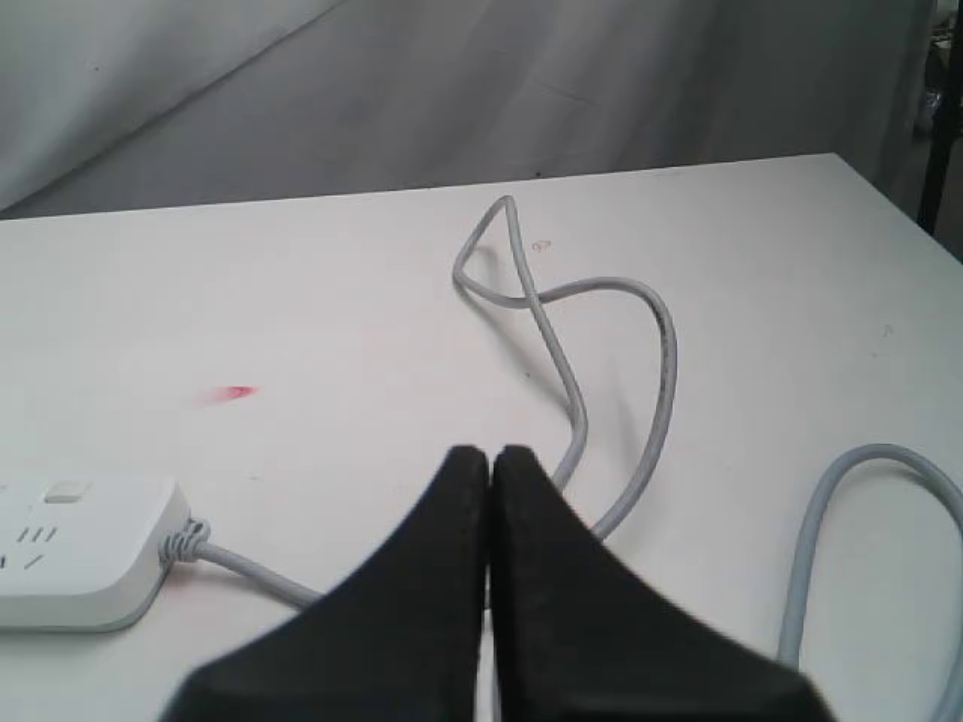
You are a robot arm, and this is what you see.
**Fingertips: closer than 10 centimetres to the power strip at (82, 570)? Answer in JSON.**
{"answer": false}

